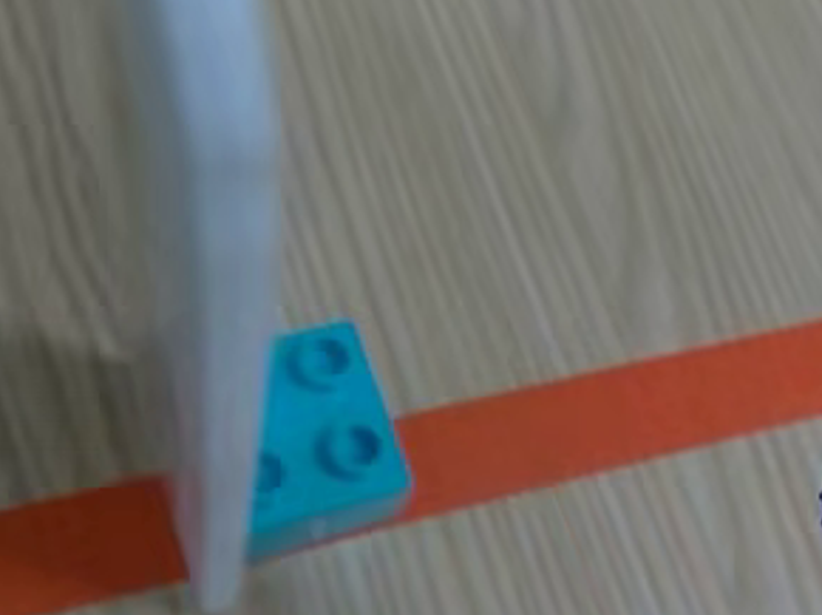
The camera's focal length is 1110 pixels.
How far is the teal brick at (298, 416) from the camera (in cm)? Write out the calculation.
Actual span: about 3.4 cm
Endpoints: (275, 341), (335, 533)
Apparent span = sqrt((335 - 275)^2 + (533 - 341)^2) = 201 px
Distance from the camera = focal length * actual span / apparent span = 1110 * 3.4 / 201 = 18.8 cm
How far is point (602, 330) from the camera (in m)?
0.222
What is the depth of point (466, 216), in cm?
22.6
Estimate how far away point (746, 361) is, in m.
0.226
